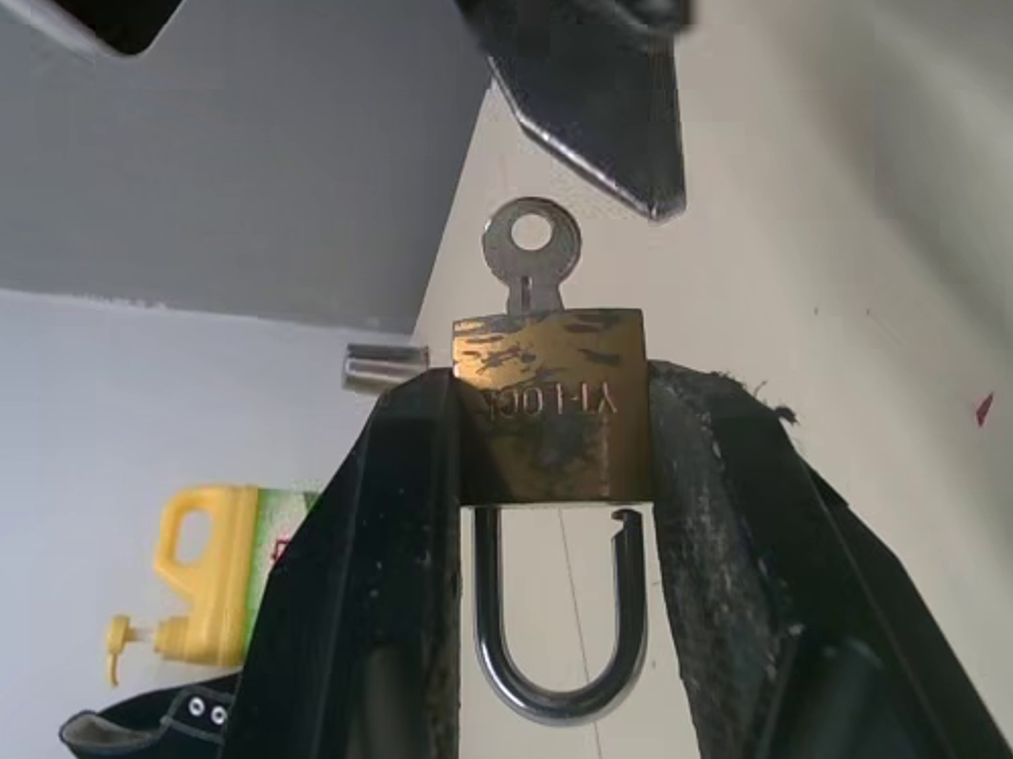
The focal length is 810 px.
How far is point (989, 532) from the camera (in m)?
0.142
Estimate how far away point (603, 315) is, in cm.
9.6
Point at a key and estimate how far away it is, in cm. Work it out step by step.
Position in the image: (532, 252)
Edge pixels: (484, 256), (579, 256)
Apparent span = 579 − 484 = 95 px
Real span ≈ 1.3 cm
Depth = focal length × real span ÷ apparent span = 810 × 1.3 ÷ 95 = 11.1 cm
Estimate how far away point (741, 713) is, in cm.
6.4
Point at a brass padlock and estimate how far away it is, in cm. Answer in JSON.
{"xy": [549, 410], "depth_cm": 9.1}
